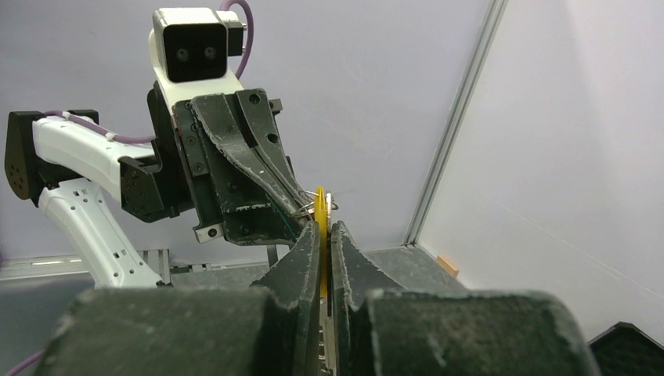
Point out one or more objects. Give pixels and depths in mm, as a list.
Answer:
- yellow-headed key (320,208): 134 mm

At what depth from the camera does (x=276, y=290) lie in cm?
7.6

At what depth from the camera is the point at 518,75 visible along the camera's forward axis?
0.802m

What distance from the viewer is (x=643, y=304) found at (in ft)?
1.967

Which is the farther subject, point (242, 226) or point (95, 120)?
point (95, 120)

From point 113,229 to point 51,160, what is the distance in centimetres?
11.3

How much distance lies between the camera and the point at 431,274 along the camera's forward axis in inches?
36.04

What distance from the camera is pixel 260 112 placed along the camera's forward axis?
22.5cm

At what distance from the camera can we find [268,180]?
0.637 feet

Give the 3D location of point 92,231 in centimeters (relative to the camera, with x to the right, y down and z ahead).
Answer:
(-31.1, 5.6, 44.0)

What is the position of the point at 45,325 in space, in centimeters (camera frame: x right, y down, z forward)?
(-45.1, 21.6, 53.2)

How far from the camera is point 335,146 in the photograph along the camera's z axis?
0.833 m

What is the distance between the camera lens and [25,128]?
1.341ft

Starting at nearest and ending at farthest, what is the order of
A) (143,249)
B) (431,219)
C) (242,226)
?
(242,226), (143,249), (431,219)

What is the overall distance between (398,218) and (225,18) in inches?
34.93

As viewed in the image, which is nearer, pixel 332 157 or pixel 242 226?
pixel 242 226

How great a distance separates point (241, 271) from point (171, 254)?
16.8 centimetres

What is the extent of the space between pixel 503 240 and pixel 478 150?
240 millimetres
